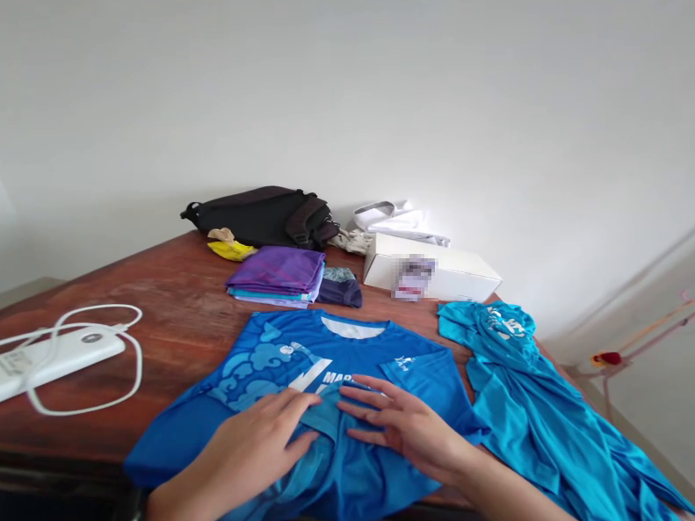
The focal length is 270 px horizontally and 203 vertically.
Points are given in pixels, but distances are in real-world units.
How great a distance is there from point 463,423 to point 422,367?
118 mm

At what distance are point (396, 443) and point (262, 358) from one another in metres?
0.238

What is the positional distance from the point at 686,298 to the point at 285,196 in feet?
5.516

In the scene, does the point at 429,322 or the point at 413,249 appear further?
the point at 413,249

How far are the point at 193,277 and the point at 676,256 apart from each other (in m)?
1.685

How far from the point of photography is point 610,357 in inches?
49.37

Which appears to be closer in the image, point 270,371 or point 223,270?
point 270,371

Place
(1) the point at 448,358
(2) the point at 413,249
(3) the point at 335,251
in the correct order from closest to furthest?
1. (1) the point at 448,358
2. (2) the point at 413,249
3. (3) the point at 335,251

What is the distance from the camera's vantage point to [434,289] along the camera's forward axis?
2.186ft

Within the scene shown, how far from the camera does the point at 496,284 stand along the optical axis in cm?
69.3

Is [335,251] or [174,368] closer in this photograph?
[174,368]

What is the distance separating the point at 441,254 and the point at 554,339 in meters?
1.351

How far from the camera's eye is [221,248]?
715 millimetres

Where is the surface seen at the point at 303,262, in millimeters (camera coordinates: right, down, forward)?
(-107, 8, 674)

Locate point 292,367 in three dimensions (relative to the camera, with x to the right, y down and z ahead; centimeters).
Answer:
(-8.5, 21.8, 41.0)

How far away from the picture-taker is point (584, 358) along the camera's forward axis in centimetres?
142.4

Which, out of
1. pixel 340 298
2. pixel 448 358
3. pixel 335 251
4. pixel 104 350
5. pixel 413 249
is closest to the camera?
pixel 104 350

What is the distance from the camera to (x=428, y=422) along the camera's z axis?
0.268 metres

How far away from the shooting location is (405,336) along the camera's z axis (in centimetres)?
54.3

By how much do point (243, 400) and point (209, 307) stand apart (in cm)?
24.7

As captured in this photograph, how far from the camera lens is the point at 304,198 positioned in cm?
101.3

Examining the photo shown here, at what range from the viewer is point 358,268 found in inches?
33.46

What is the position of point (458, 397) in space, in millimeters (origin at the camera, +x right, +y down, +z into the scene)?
(176, 287, 408)
